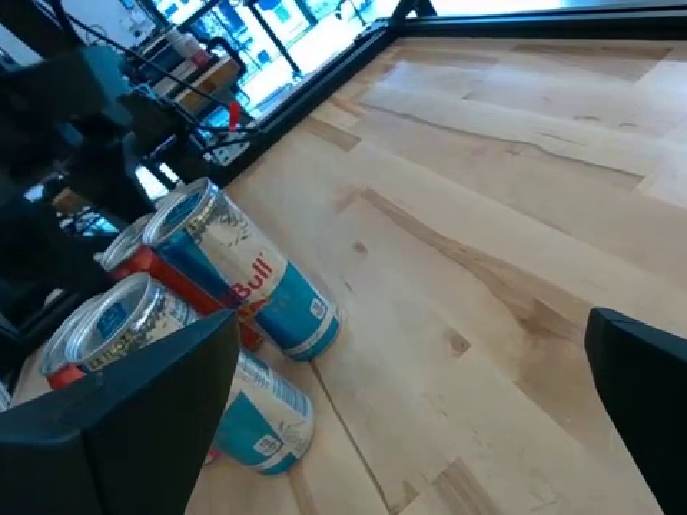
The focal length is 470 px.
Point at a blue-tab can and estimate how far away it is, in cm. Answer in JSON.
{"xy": [266, 428], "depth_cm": 25.8}
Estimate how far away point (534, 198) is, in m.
0.321
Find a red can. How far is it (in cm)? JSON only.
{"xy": [129, 258], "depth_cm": 28.1}
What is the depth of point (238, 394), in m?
0.245
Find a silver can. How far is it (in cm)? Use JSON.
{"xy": [139, 314], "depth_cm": 20.9}
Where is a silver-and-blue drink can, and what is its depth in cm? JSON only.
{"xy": [202, 235], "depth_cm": 25.6}
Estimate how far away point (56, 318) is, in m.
0.680
